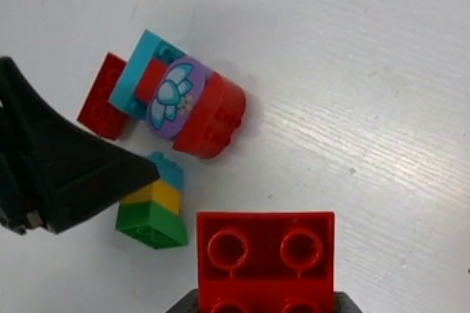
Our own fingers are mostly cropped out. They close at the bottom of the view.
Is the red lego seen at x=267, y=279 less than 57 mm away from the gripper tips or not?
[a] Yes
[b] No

a

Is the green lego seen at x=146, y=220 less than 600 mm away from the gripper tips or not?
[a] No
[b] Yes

b

